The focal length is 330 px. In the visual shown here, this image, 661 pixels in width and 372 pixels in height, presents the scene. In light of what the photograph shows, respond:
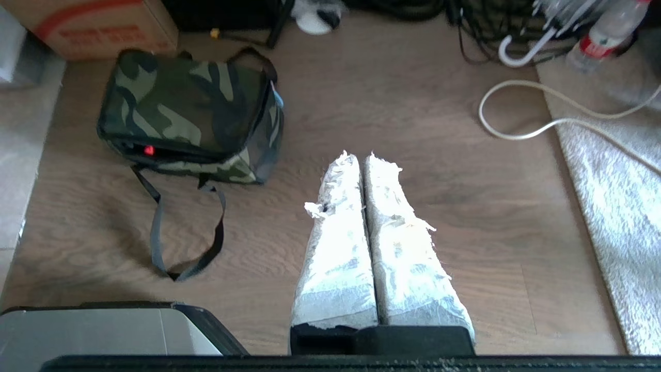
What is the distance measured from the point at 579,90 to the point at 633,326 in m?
0.49

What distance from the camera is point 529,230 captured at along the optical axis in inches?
26.13

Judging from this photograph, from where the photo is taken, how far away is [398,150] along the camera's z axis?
0.74m

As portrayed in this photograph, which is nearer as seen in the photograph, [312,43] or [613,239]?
[613,239]

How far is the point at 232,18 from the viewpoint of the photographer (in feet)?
2.76

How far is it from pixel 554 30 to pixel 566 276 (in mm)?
499

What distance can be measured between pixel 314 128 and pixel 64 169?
1.970 feet

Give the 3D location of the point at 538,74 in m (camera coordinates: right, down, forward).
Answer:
(0.478, -0.263, 0.773)

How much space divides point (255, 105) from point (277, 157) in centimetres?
17.2

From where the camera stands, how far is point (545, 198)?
683mm

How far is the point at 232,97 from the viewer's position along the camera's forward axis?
61.1 centimetres

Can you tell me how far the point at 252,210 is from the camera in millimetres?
721

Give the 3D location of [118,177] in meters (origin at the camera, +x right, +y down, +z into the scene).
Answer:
(-0.495, -0.023, 0.771)

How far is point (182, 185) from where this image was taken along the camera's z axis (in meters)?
0.75

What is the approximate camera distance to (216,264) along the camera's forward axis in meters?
0.69

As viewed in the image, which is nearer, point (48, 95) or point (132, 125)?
point (132, 125)

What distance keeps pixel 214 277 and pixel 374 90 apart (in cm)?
55.0

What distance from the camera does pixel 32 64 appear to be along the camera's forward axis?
0.85m

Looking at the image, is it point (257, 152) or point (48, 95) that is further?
point (48, 95)

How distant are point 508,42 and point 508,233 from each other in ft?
1.45

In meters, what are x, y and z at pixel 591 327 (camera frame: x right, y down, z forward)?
(0.469, 0.252, 0.603)
